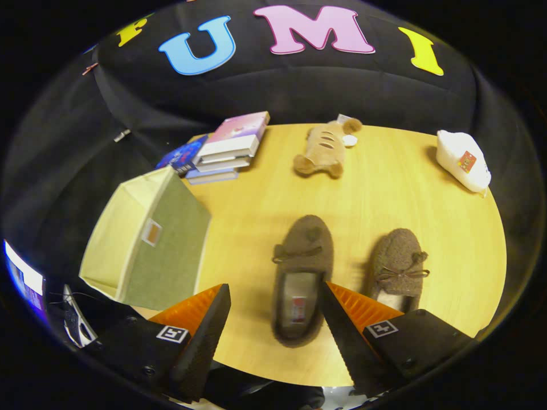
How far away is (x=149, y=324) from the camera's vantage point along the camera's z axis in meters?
0.059

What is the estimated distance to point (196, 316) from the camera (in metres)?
0.084

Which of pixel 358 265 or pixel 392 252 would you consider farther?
pixel 358 265

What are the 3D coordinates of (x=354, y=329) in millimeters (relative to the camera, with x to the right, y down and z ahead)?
(42, 73, 69)

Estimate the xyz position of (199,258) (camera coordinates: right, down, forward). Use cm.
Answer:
(-15.6, 12.8, 35.5)

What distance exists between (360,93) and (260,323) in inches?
31.15

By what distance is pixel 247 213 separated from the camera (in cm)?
41.3

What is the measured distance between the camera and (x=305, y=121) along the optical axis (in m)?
0.663

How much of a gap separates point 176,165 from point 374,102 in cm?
72.1

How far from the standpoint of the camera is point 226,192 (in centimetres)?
47.9

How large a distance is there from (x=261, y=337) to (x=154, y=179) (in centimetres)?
39.2

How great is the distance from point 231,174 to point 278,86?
1.393 ft

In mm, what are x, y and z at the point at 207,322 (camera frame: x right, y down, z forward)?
(-38, 75, 81)

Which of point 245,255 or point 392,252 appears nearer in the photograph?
point 392,252

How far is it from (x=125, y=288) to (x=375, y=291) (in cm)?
33.8

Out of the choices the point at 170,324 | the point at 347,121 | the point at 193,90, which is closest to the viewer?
the point at 170,324

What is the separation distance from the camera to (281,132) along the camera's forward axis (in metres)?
0.630

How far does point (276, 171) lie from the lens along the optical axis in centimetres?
48.6

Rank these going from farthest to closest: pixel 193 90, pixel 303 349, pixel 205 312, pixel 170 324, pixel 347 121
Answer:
pixel 193 90 → pixel 347 121 → pixel 303 349 → pixel 205 312 → pixel 170 324

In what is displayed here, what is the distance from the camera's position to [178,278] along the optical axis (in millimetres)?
281

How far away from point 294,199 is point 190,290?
31.0 cm

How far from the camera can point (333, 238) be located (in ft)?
1.056

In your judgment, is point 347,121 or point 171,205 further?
point 347,121
